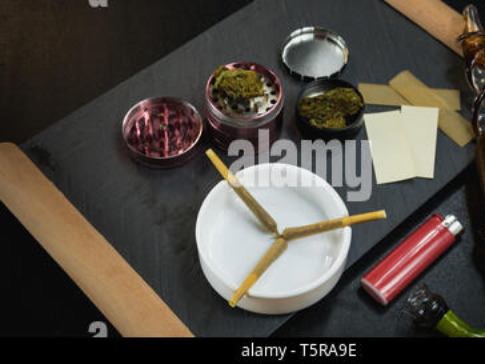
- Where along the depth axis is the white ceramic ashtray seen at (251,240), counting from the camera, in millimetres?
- Its depth is about 738 millimetres.
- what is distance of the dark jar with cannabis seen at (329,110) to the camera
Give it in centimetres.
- Roughly 78.9 centimetres.
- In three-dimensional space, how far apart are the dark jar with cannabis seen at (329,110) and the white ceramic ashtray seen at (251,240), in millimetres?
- It comes to 130 millimetres.
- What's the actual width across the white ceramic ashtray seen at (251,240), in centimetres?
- About 11.6 centimetres, judging by the image.
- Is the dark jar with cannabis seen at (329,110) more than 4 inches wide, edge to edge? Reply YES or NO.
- NO.
